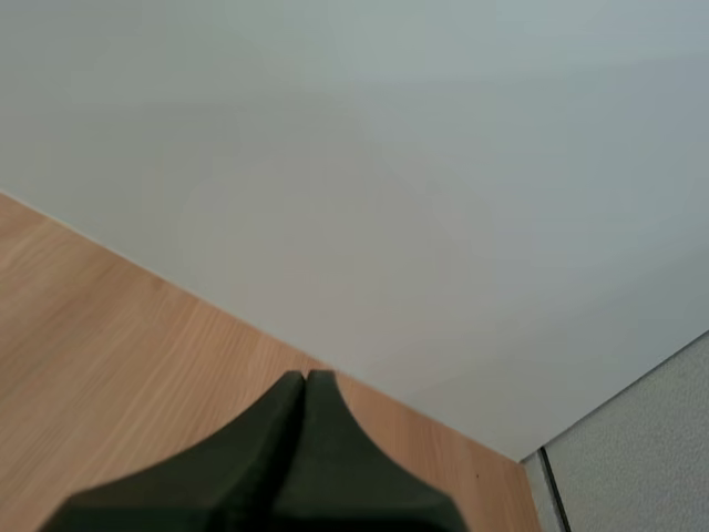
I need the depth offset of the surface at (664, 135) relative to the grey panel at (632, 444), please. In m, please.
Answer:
-0.14 m
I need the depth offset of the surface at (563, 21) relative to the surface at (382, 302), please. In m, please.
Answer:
-0.16 m
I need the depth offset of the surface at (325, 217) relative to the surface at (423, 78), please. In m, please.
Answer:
0.08 m
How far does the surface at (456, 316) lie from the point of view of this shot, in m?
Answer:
0.48 m
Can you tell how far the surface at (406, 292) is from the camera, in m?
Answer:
0.47 m
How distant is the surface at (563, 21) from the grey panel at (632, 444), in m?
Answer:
0.46 m
